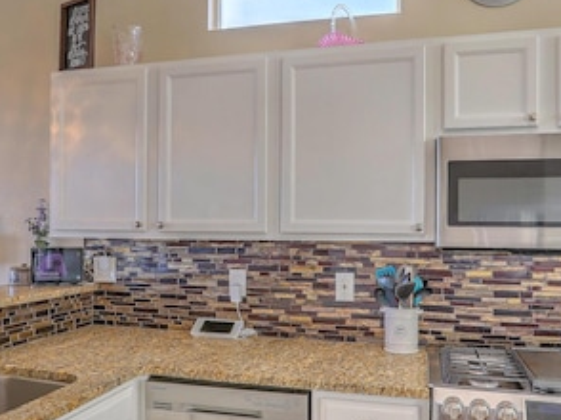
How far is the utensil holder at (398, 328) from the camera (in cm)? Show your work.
Opposite edges: (401, 306), (401, 355)
Actual size ≈ 19.5 cm
Size in the image = 355 − 306 = 49 px
Focal length ≈ 560 px
Depth = focal length × actual size ÷ size in the image = 560 × 19.5 ÷ 49 = 222.9 cm
